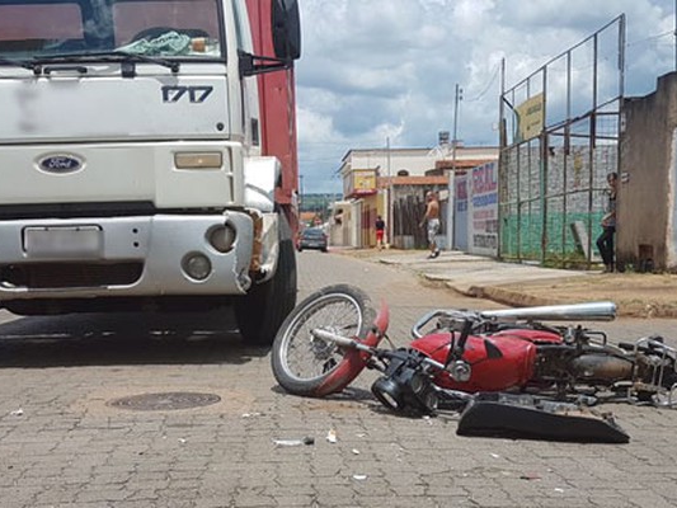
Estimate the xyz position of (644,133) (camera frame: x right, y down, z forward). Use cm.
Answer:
(505, -198, 1459)

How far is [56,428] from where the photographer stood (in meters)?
4.81

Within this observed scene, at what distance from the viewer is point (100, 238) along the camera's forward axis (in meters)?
6.12

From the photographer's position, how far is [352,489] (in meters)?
3.75

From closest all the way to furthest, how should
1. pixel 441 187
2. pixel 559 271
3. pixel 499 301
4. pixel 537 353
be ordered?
pixel 537 353 < pixel 499 301 < pixel 559 271 < pixel 441 187

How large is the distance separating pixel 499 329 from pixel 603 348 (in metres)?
0.62

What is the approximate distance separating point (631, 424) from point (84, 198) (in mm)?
3902

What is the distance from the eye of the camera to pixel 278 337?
232 inches

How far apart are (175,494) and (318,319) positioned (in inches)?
93.4

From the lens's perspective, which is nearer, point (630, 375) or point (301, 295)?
point (630, 375)

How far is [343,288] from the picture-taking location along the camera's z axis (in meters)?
5.94

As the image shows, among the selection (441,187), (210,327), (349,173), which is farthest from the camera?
(349,173)

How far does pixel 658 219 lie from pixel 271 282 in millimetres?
8798

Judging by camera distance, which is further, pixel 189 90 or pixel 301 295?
pixel 301 295

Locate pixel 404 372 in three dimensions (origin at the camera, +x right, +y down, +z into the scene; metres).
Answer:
(0.37, 0.67, 4.99)

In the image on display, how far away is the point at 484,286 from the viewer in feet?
46.4

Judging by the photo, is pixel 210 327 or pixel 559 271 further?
pixel 559 271

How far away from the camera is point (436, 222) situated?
1033 inches

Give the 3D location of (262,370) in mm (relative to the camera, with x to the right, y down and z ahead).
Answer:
(-574, 876, 6621)

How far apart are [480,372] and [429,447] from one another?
814mm

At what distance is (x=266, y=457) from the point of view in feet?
13.8

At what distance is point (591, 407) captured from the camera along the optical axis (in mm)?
5226

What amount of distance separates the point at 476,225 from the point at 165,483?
78.9 feet
